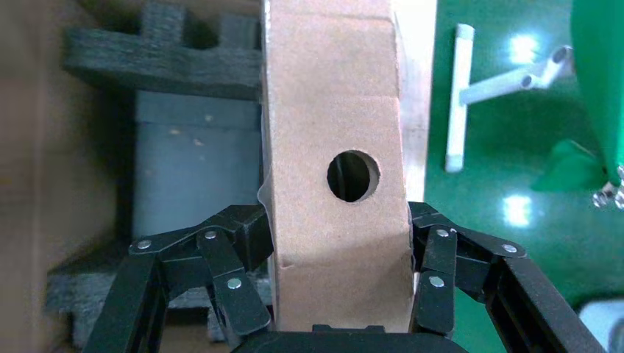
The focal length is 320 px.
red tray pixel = not visible
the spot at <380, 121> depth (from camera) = 12 centimeters
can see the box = yes
